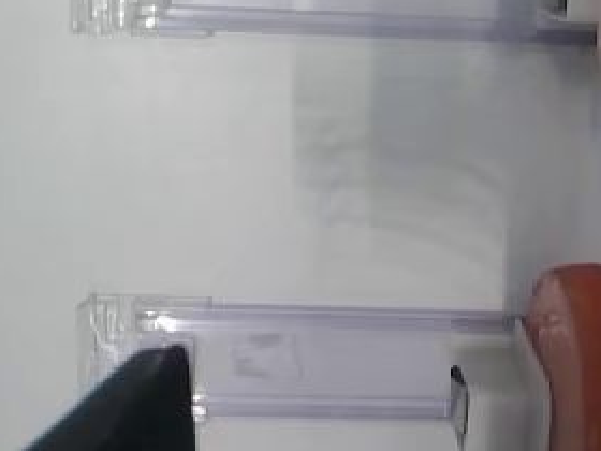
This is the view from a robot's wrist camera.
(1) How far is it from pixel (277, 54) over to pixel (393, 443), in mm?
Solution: That's roughly 122mm.
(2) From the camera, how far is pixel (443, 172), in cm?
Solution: 30.1cm or so.
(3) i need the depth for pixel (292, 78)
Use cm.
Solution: Depth: 29.6cm.
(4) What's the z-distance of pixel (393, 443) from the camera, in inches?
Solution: Roughly 12.7in from the viewpoint.
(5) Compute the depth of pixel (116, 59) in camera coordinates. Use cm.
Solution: About 29.6cm from the camera.
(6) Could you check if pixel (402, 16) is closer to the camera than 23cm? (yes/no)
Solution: no
